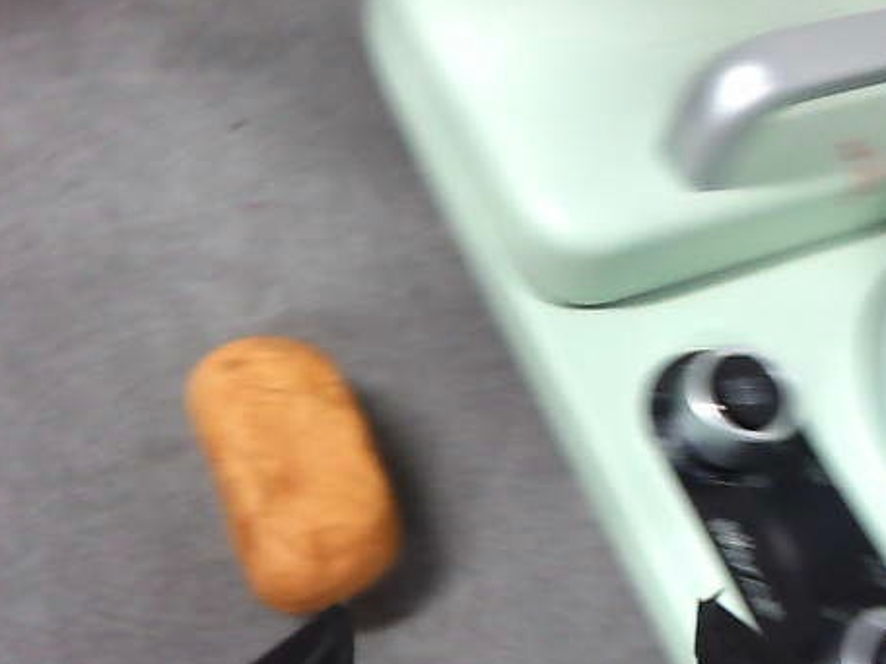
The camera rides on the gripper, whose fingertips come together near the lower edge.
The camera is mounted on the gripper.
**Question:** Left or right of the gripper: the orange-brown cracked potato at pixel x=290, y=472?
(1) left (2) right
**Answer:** 1

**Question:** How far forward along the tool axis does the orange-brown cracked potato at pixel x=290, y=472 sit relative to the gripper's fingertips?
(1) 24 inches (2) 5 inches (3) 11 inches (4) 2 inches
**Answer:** 2

